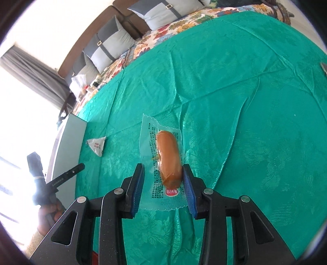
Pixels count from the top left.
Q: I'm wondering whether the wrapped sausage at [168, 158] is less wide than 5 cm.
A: yes
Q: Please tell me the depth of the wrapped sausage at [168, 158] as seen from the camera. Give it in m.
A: 0.11
